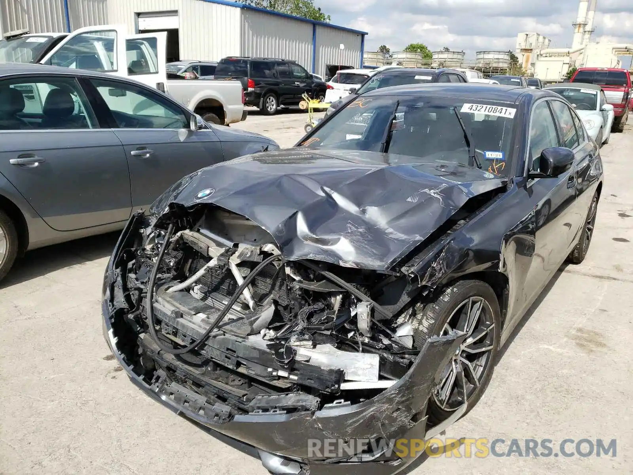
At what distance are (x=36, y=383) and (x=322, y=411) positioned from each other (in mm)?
1963

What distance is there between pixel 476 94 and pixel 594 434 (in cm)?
243

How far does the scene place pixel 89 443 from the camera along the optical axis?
104 inches

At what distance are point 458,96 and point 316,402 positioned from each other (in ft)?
8.95

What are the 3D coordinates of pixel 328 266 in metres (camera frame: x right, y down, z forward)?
(0.06, 0.14, 2.49)

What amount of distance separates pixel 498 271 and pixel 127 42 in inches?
315

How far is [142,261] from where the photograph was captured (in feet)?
10.3

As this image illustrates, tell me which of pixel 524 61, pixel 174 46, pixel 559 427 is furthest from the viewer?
pixel 524 61

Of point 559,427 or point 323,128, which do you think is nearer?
point 559,427

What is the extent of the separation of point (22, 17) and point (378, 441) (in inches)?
912

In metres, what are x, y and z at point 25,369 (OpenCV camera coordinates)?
(-1.80, 0.81, 3.22)

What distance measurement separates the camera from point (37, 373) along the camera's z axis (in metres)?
3.19

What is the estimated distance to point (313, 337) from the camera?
2307mm

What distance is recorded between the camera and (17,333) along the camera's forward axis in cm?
362

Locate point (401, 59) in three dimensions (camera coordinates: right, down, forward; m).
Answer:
(6.14, -12.90, 37.81)

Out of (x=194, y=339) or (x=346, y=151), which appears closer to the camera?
(x=194, y=339)

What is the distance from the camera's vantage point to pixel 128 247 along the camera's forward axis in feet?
10.9

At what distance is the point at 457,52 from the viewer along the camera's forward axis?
37844 millimetres

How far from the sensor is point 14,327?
145 inches

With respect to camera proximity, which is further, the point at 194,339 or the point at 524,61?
the point at 524,61

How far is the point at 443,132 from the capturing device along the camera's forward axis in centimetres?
377

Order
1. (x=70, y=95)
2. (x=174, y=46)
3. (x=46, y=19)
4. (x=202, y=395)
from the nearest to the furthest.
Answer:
(x=202, y=395), (x=70, y=95), (x=46, y=19), (x=174, y=46)

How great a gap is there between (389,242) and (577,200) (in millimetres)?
2419
